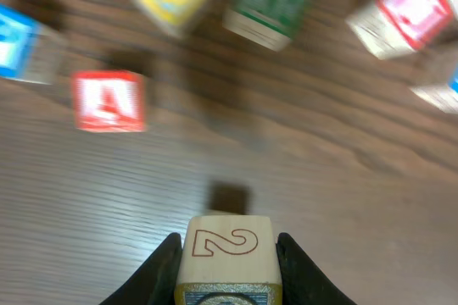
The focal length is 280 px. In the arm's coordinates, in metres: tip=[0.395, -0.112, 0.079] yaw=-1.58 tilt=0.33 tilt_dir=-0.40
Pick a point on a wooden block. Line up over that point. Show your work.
Wooden block: pixel (226, 256)
Spot straight below the gripper: (221, 250)
Error right in the image ≈ 0.000 m
Error up in the image ≈ 0.005 m (measured in the arm's xy plane; from this camera angle, the point appears below the landing spot)
Image right, in the arm's axes = (cos(yaw), sin(yaw)) = (cos(-1.58), sin(-1.58)) = (-0.009, -1.000)
Image up, in the arm's axes = (-sin(yaw), cos(yaw)) = (1.000, -0.009)
Move = error right × image right + error up × image up = 0.000 × (-0.009, -1.000) + 0.005 × (1.000, -0.009) = (0.005, 0.000) m
Target = tip + move = (0.395, -0.112) + (0.005, 0.000) = (0.400, -0.112) m
Length of the move = √(0.005² + 0.000²) = 0.005 m
Lined up before the move (within 0.02 m)? 0.005 < 0.02, so yes
